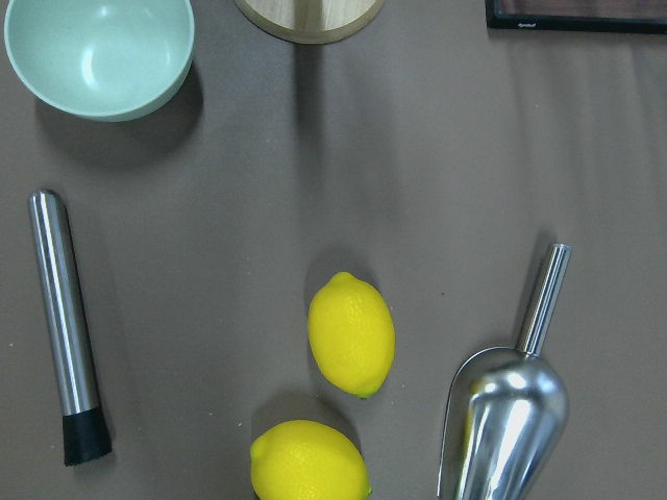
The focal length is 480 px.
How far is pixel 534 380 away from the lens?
0.38 meters

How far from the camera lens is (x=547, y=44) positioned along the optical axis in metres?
0.44

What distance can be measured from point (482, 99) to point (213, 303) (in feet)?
0.96

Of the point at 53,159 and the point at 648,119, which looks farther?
the point at 648,119

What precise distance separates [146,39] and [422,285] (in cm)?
30.9

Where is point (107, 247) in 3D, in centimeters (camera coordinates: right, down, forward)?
(-18.2, -0.1, 38.8)

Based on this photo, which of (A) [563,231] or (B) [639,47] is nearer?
(A) [563,231]

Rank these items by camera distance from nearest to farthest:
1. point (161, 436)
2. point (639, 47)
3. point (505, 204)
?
1. point (161, 436)
2. point (505, 204)
3. point (639, 47)

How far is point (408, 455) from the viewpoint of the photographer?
389 millimetres

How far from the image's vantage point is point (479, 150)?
0.42m

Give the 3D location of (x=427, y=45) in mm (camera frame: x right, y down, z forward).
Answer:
(83, -182, 431)

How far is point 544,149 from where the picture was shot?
429mm

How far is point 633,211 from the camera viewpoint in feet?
1.41

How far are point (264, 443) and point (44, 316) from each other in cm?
20.0

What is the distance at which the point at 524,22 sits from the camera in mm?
432

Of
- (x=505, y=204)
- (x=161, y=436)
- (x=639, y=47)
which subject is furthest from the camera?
(x=639, y=47)

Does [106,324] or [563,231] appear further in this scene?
[563,231]

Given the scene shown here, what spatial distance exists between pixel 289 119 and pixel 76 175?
0.591 ft

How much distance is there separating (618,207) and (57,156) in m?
0.48

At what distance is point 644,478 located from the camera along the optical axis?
0.40 meters

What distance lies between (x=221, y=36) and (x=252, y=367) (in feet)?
0.92

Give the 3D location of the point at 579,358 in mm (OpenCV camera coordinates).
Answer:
(209, 94, 410)

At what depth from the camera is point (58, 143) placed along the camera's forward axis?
39.4 cm
